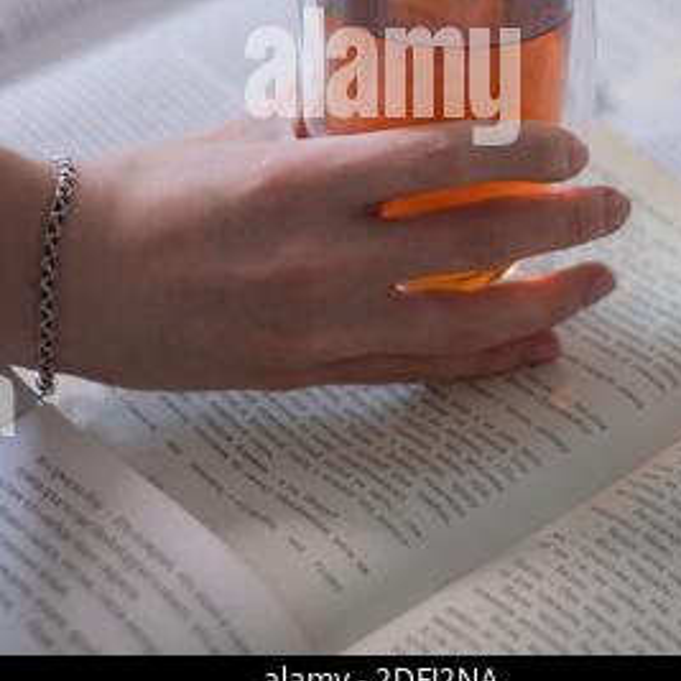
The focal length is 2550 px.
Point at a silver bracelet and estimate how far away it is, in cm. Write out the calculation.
Position in the image: (52, 274)
Opposite edges: (42, 399), (65, 159)
Span in pixels = sqrt((65 - 42)^2 + (399 - 159)^2) = 241 px
Physical span: about 6.5 cm
Depth = focal length * physical span / span in pixels = 2550 * 6.5 / 241 = 68.8 cm
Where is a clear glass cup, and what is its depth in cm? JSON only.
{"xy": [450, 6], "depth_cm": 68.5}
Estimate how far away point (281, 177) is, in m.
0.67
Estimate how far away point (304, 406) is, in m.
0.70
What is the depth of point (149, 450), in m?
0.68
